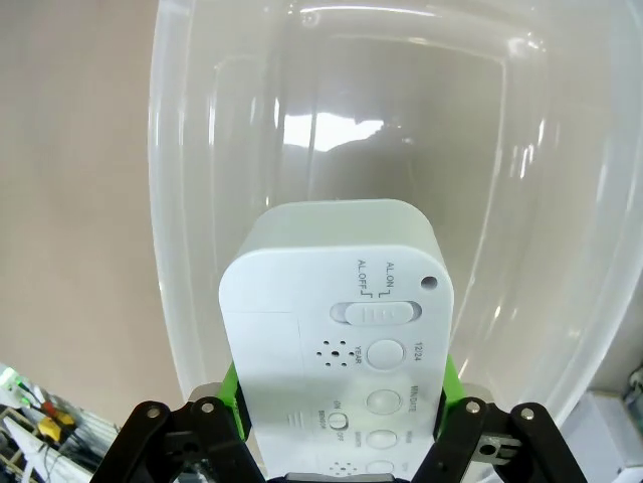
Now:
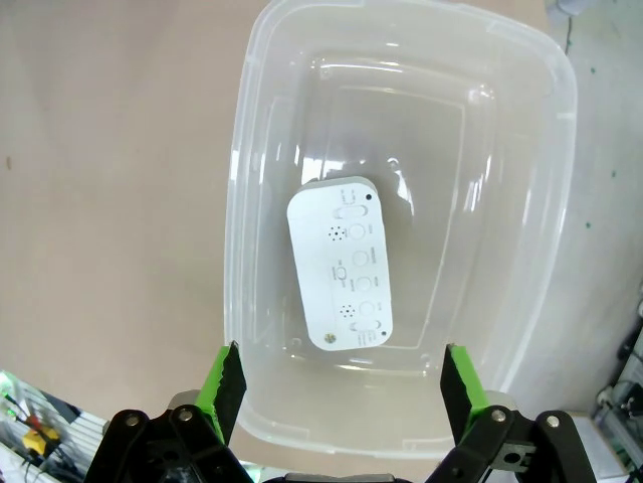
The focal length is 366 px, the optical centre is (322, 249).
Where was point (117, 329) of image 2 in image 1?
[100, 333]
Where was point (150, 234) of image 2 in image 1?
[118, 233]
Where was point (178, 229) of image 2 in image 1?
[147, 227]
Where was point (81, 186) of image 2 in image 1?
[46, 180]
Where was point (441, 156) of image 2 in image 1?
[475, 128]
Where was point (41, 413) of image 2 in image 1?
[56, 398]
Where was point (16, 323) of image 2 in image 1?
[10, 322]
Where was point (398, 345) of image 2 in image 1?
hidden
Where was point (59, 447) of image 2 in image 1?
[75, 432]
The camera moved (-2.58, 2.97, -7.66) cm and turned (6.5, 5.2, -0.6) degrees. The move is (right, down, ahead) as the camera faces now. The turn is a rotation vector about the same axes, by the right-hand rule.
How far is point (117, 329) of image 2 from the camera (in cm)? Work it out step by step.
Match in image 1: (100, 333)
Lens distortion: too large to triangulate
Depth ≈ 37.6 cm
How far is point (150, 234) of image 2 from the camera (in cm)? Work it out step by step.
Match in image 1: (118, 233)
Lens distortion: too large to triangulate
Depth ≈ 33.8 cm
